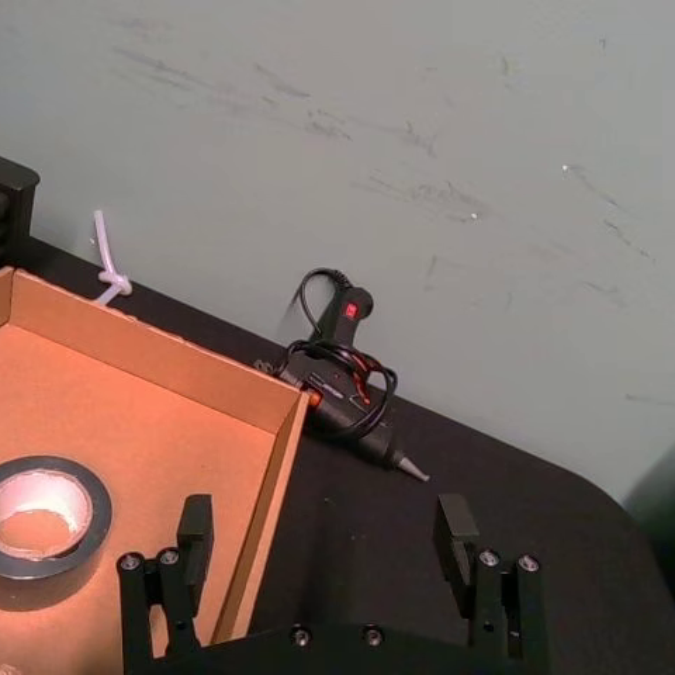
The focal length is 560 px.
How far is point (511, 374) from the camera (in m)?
0.433
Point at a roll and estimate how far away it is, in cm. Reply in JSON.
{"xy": [18, 568], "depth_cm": 20.8}
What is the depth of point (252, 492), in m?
0.314
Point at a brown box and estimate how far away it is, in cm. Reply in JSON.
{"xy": [18, 369], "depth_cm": 32.4}
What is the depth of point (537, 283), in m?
0.394
